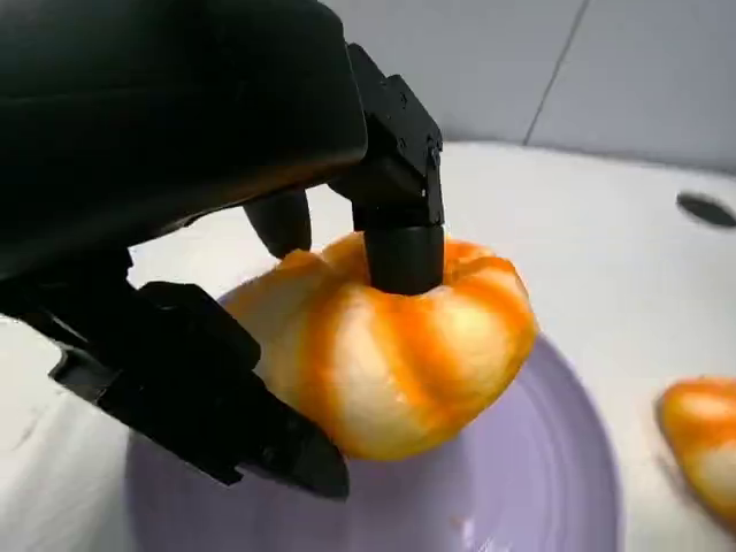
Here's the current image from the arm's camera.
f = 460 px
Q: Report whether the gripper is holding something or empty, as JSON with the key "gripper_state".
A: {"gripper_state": "holding something"}
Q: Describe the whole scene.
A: A black robotic hand holds a puffy, orange-and-cream striped item that looks like a bread roll over a light purple plate. The plate sits on a white surface with a grey wall behind it. Part of a similar orange-and-cream item shows at the right edge, along with a small dark oval spot farther back.
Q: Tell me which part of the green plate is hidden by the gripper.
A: The plate is purple, not green.
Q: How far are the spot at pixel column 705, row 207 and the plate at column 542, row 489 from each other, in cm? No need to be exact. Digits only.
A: 33
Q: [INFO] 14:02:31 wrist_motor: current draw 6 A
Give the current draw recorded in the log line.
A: 6 A
